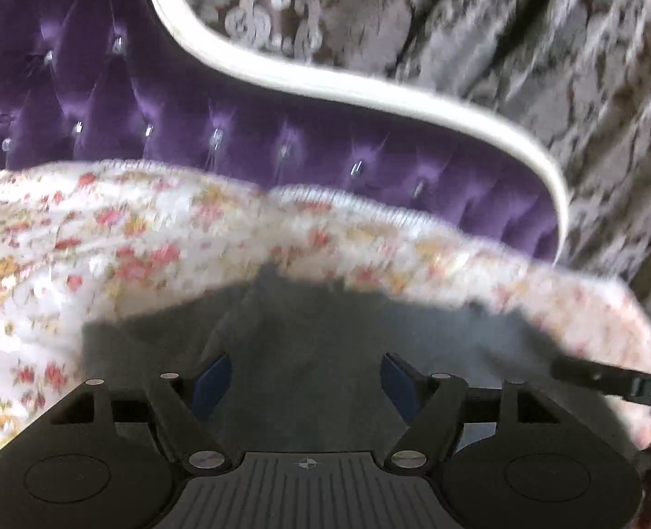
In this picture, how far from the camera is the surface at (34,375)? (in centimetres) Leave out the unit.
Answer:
12
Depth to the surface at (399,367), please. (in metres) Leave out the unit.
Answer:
0.12
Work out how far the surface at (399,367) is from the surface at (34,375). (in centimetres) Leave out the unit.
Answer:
18
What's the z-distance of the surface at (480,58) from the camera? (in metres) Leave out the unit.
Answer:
0.39
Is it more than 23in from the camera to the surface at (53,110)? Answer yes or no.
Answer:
No
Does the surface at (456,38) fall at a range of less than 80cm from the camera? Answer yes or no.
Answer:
Yes
